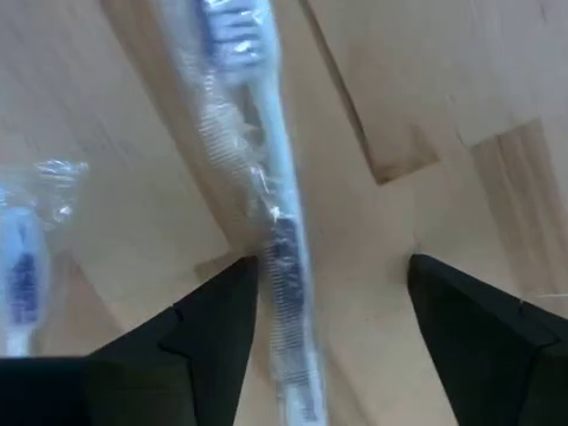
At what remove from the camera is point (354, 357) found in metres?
0.12

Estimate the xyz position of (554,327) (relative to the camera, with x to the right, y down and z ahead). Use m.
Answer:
(0.045, 0.019, 0.061)

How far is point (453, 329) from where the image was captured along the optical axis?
0.262ft

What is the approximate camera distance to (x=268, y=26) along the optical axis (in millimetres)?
89

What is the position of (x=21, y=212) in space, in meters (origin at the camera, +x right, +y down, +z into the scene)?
(-0.073, 0.000, 0.110)

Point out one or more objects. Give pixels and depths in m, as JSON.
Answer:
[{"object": "slim wrapped handle", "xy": [278, 237], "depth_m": 0.107}]

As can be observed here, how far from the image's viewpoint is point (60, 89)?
99 millimetres

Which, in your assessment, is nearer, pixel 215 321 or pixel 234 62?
pixel 215 321

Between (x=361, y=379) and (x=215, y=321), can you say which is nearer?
(x=215, y=321)

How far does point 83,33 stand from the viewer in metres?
0.09

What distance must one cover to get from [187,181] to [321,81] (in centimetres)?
4.4

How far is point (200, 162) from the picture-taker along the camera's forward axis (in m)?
0.10

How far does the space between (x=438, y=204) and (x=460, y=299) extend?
0.03 m

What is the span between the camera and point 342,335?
115 mm

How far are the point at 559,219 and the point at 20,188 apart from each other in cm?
14.7

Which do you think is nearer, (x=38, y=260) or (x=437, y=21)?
(x=437, y=21)

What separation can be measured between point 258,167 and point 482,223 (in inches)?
2.45

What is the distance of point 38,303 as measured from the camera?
118mm
